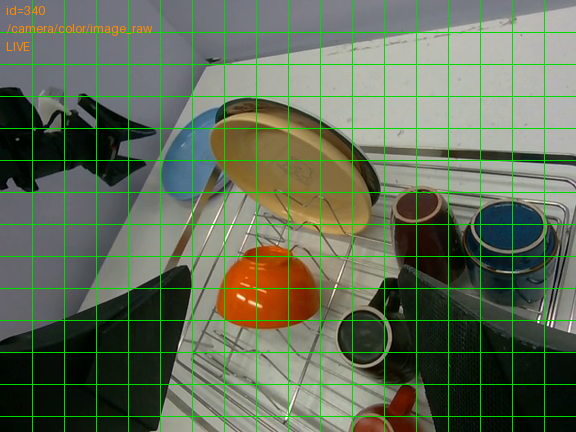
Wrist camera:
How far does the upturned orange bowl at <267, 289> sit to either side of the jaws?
Around 26 mm left.
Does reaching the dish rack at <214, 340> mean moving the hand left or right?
It's left for the dish rack at <214, 340>.
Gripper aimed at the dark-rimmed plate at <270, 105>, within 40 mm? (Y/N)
N
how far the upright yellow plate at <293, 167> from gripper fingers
approx 257 mm
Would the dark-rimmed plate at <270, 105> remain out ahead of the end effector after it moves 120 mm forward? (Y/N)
Y
